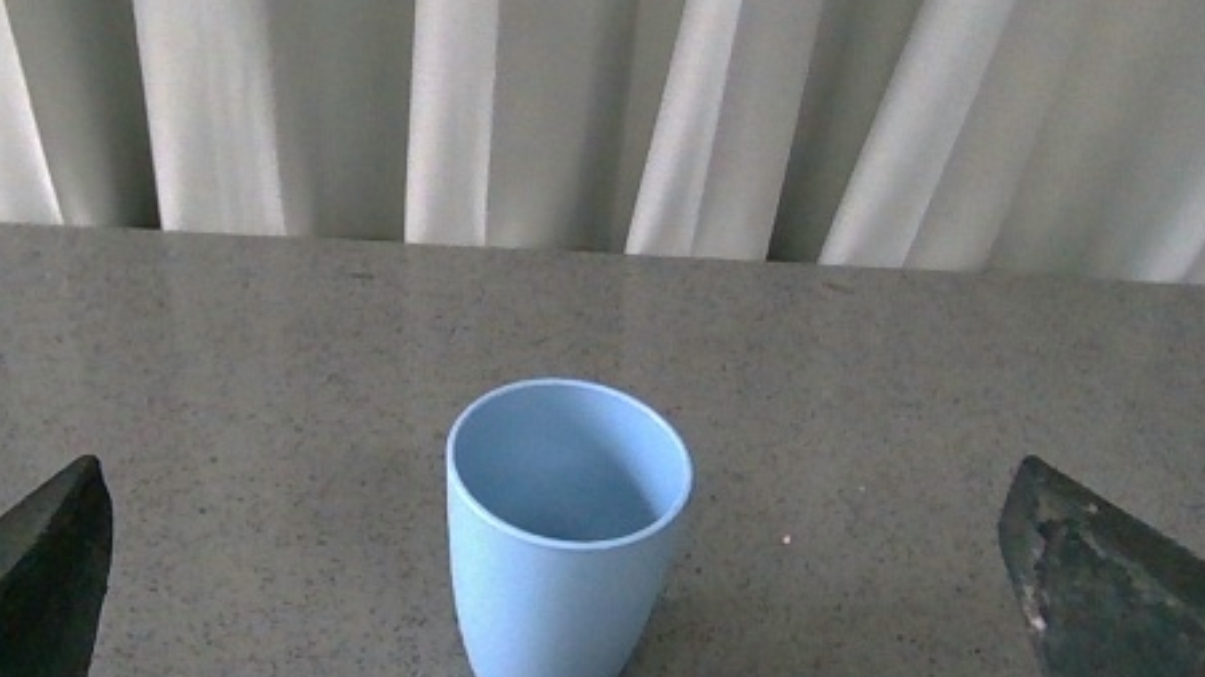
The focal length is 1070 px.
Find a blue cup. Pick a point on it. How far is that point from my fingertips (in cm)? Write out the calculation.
Where the fingertips would meet: pixel (539, 497), depth ~ 10.2 cm
Blue cup: pixel (569, 472), depth ~ 39.6 cm
Forward = object depth - fingertip depth = 39.6 - 10.2 = 29.4 cm
Right of the fingertips ~ 3.7 cm
Down from the fingertips ~ 5.3 cm
Distance = sqrt(forward**2 + right**2 + down**2) = sqrt(29.4**2 + 3.7**2 + 5.3**2) = 30.1 cm
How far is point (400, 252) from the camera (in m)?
0.660
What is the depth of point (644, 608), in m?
0.349
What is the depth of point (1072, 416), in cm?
53.7
